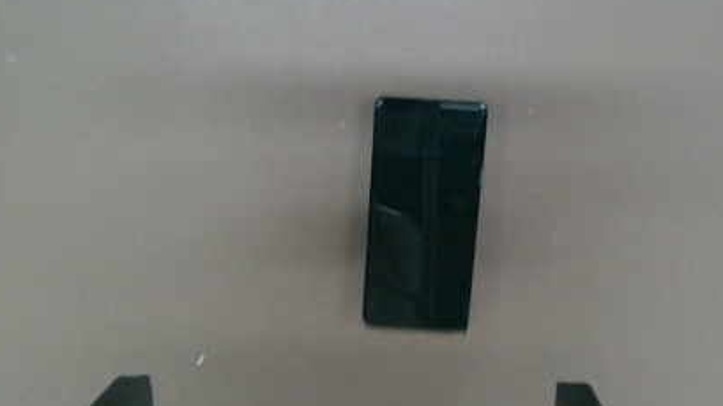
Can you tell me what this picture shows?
A dark, glossy, phone-like rectangle lies on a plain greyish-beige surface, with the dark tips of a gripper showing at the bottom edge.
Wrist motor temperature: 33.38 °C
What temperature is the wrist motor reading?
33.38 °C
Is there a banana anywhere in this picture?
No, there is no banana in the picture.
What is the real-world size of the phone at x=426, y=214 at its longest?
Physically, the phone at x=426, y=214 is about 6.2in in length.
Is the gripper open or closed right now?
It's open.
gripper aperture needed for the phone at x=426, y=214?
A grasp on the phone at x=426, y=214 requires a jaw opening of about 2.8in.
